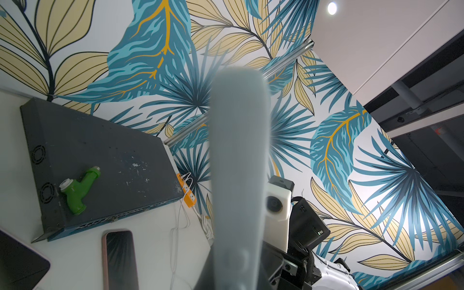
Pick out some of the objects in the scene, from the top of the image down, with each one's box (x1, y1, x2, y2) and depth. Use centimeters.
- dark gray metal box: [21, 98, 184, 241]; 51.8 cm
- green plastic pipe fitting: [59, 166, 101, 215]; 31.2 cm
- orange power strip: [176, 173, 197, 208]; 77.0 cm
- smartphone: [102, 230, 139, 290]; 36.1 cm

